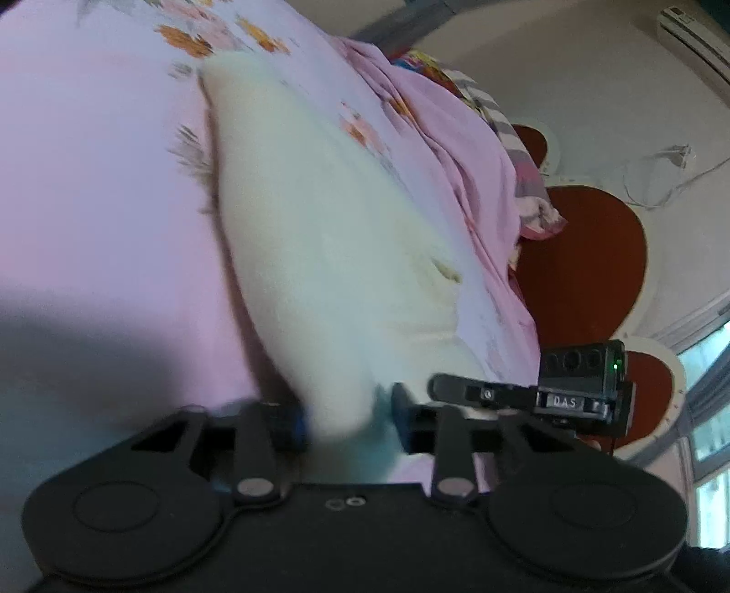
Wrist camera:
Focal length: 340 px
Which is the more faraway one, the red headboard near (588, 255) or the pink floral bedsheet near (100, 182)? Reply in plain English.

Of the red headboard near (588, 255) and the pink floral bedsheet near (100, 182), the more remote from the camera is the red headboard.

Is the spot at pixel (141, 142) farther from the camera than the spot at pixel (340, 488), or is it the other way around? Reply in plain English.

Comparing how far the spot at pixel (141, 142) and the spot at pixel (340, 488) are from the camera, the farther is the spot at pixel (141, 142).

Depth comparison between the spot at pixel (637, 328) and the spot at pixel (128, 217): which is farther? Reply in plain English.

Between the spot at pixel (637, 328) and the spot at pixel (128, 217), the more distant from the lens is the spot at pixel (637, 328).

